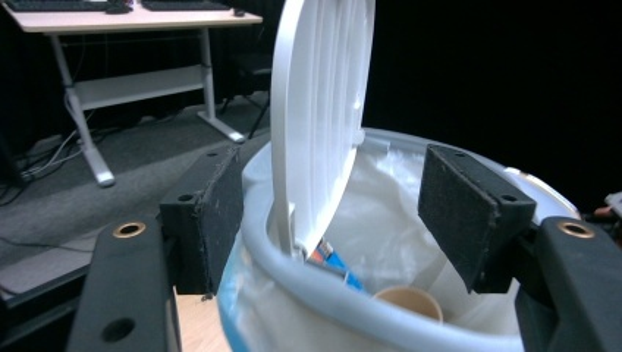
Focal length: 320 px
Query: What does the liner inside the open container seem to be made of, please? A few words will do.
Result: Thin, translucent plastic
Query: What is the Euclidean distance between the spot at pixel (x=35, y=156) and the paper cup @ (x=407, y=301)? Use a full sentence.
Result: The segment joining the spot at pixel (x=35, y=156) and the paper cup @ (x=407, y=301) has a length of 2.12m.
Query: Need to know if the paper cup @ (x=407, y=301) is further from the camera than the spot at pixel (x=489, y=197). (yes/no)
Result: yes
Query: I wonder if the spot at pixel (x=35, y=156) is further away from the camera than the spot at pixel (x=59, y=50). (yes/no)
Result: yes
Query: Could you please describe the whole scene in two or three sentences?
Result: A bin lined with a translucent bag stands open between two dark gripper fingers, with its white lid raised and a few items inside, including a tan cup. Behind it, a desk with pale metal legs holds keyboards, and cables lie on the grey floor. The background is mostly black.
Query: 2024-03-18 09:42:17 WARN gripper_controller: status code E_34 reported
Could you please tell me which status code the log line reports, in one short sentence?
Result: The log line reports status code E_34.
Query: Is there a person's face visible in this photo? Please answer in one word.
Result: No
